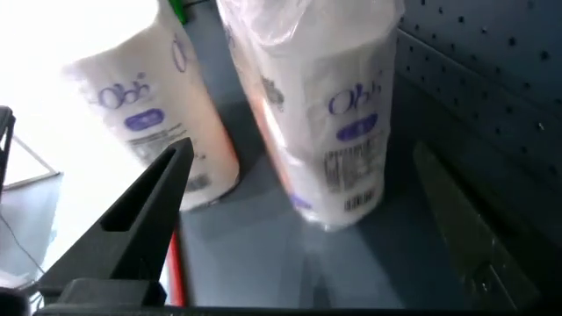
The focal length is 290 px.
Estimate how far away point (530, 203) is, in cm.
21.8
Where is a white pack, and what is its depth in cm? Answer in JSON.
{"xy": [132, 70], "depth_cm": 17.1}
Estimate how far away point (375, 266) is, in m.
0.20
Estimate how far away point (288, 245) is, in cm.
22.1
